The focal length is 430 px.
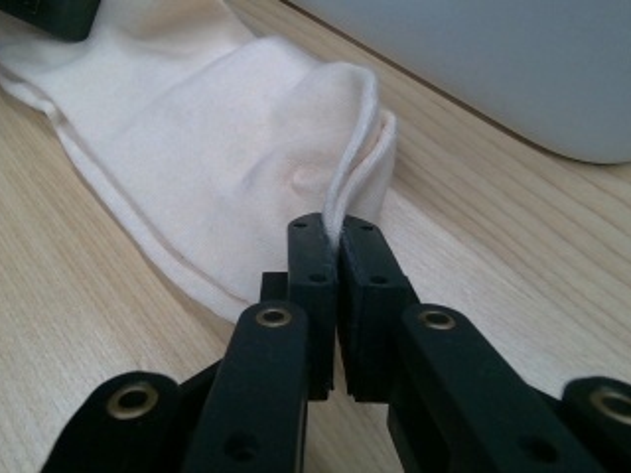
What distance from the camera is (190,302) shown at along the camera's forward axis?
4.20 inches

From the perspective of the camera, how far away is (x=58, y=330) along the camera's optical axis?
4.49 inches

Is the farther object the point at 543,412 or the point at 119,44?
the point at 119,44

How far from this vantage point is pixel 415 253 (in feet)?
0.41

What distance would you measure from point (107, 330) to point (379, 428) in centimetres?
7.6

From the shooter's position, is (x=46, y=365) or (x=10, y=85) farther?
(x=10, y=85)

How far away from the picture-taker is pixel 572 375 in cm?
10.7

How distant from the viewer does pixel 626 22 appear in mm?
101

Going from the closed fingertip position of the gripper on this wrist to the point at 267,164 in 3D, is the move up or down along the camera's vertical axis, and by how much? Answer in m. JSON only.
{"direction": "up", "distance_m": 0.027}

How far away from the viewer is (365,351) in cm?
7.7

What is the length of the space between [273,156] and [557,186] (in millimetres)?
89

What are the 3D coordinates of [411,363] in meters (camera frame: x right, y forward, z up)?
(0.015, 0.067, -0.020)

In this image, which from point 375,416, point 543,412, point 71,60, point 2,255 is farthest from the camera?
point 71,60

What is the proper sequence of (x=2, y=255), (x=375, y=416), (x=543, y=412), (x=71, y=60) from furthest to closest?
1. (x=71, y=60)
2. (x=2, y=255)
3. (x=375, y=416)
4. (x=543, y=412)

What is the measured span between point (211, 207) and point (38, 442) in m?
0.07

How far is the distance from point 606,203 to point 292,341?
0.12 metres

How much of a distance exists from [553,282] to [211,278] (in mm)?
92

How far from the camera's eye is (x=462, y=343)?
6.4cm

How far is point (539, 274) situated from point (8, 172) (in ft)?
0.56

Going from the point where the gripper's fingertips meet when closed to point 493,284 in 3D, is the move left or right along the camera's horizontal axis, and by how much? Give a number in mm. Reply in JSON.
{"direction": "right", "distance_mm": 46}

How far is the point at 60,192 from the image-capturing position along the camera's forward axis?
13.7 centimetres

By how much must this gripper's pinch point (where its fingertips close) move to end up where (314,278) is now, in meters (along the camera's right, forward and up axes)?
(-0.004, -0.035, -0.001)

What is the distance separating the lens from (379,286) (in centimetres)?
7.4

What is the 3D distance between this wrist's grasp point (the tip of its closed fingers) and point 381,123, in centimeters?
4.5

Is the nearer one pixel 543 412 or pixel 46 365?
pixel 543 412

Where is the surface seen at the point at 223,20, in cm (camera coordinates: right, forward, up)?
(-3.6, 16.4, 8.4)

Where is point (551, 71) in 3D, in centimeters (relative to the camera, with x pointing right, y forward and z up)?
(6.5, 12.2, 4.6)
